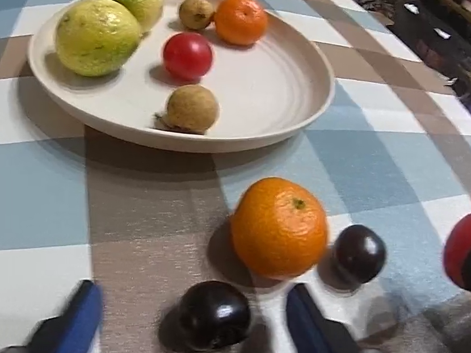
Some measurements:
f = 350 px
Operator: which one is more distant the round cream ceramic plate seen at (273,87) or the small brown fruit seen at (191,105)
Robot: the round cream ceramic plate
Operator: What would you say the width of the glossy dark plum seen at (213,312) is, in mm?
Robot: 25 mm
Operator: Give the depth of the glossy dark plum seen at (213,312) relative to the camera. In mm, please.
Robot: 110 mm
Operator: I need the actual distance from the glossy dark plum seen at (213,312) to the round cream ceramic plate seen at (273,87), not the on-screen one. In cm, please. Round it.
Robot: 17 cm
